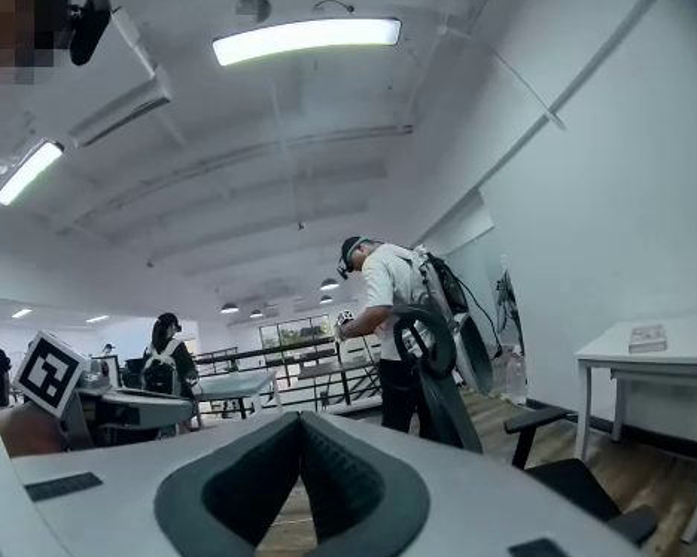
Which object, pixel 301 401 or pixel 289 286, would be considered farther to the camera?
pixel 289 286

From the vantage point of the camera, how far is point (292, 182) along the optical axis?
3.435 meters

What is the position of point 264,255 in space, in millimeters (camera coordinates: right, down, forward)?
(-1931, -564, 5004)

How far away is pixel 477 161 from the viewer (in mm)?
1950

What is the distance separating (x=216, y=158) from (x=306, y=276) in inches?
121.93

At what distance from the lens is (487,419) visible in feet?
5.960

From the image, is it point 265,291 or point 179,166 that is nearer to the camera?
point 179,166

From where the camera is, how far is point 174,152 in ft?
6.727

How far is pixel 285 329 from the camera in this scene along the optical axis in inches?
177.90

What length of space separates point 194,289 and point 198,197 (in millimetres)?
2640

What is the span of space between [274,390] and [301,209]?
3378 mm

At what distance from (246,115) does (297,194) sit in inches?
73.94

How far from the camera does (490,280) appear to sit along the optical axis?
434.4cm

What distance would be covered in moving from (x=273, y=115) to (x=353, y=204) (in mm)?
2786

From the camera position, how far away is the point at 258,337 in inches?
183.86

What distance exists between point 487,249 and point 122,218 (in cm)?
665.3

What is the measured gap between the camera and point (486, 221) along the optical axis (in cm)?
403.8

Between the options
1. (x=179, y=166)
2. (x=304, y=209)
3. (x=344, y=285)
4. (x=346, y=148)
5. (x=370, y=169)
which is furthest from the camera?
(x=344, y=285)

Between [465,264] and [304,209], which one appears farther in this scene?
[465,264]

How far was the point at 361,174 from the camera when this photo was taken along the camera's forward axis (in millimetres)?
3795

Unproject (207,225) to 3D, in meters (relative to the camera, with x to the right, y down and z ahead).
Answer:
(-2.649, -1.080, 3.776)

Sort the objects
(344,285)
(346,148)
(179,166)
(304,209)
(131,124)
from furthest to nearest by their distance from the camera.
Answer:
(344,285), (304,209), (346,148), (179,166), (131,124)

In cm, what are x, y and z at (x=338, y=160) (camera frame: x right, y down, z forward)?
(-10.1, -184.4, 337.3)
